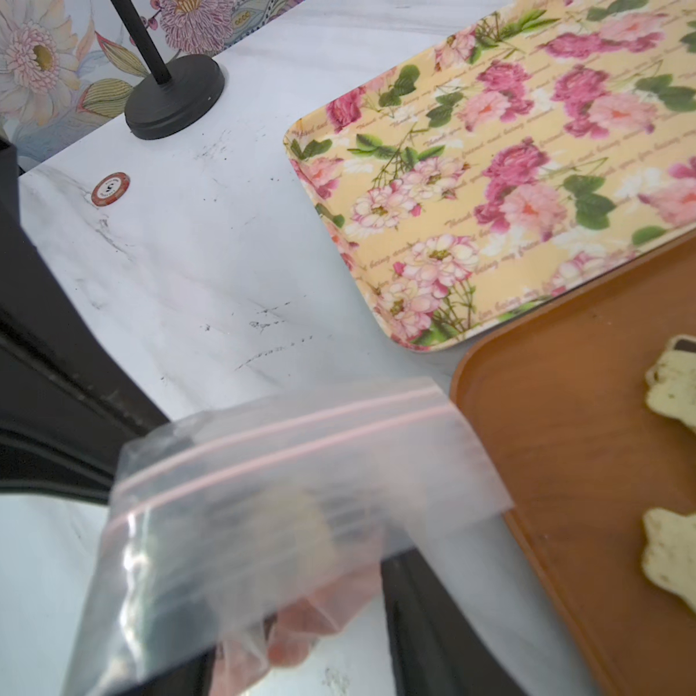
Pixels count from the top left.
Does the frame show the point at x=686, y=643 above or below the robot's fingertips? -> below
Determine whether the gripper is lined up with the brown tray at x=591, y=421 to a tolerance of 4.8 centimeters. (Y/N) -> N
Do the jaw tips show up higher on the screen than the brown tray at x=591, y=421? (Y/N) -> N
